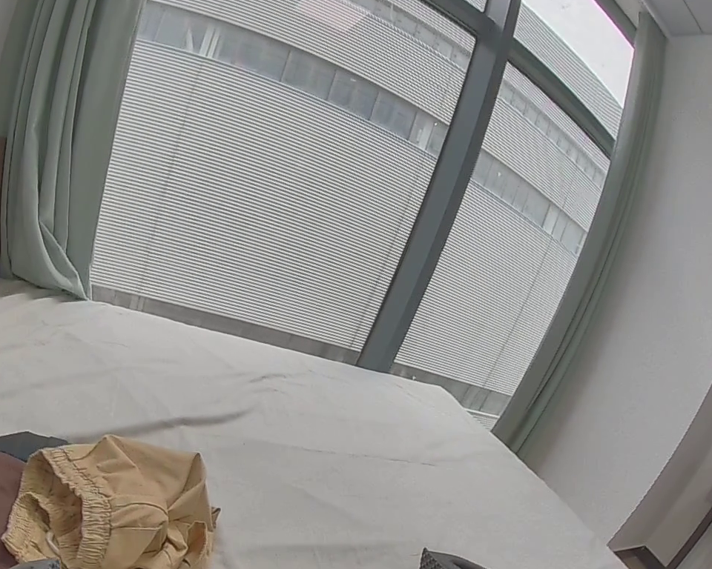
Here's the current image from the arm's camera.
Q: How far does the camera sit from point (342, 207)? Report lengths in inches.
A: Somewhere near 62.5 inches.
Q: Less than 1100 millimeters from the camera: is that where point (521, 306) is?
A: no
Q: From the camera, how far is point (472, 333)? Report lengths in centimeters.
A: 193.6 centimeters or so.
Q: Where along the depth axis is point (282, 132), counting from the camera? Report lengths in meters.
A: It's 1.401 meters away.
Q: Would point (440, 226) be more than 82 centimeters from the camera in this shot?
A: yes
